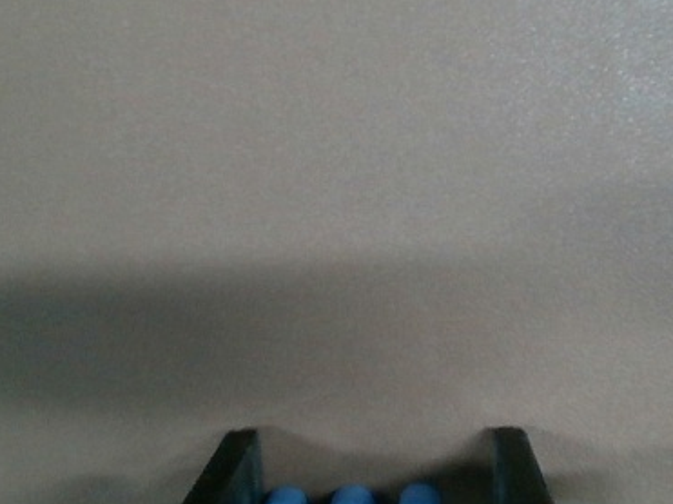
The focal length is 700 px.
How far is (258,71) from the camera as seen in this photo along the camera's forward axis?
0.506 feet

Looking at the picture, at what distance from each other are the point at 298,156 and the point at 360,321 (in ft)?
0.126

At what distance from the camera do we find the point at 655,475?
0.148m

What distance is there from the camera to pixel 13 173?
166mm

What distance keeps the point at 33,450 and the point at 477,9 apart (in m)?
0.141

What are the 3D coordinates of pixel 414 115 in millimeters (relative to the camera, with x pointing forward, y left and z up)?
(149, -17, 30)

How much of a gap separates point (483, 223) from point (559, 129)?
0.085 ft

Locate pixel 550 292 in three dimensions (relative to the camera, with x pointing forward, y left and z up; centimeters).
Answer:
(14.8, -4.6, -0.9)

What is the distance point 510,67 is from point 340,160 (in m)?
0.042

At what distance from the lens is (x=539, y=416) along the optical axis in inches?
5.95

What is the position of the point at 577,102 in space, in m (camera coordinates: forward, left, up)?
(0.143, -0.051, 0.032)

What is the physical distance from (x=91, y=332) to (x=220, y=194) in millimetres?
43

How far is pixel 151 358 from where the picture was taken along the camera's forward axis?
0.541ft

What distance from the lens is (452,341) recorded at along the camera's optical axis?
15.3 cm

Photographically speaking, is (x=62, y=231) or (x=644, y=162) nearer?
(x=644, y=162)

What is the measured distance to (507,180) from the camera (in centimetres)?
14.7

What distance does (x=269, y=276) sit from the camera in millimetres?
158

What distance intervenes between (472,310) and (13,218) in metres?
0.105

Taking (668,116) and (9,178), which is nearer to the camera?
(668,116)

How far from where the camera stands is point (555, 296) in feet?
0.485
